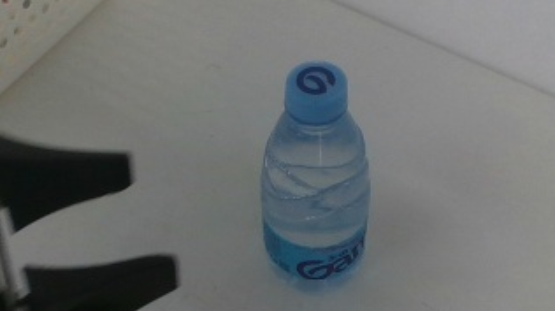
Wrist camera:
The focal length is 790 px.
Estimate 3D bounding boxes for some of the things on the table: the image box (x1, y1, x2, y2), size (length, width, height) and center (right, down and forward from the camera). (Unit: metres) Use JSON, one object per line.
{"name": "clear plastic water bottle", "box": [262, 61, 371, 283], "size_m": [0.059, 0.035, 0.170], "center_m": [0.022, 0.027, 0.454]}

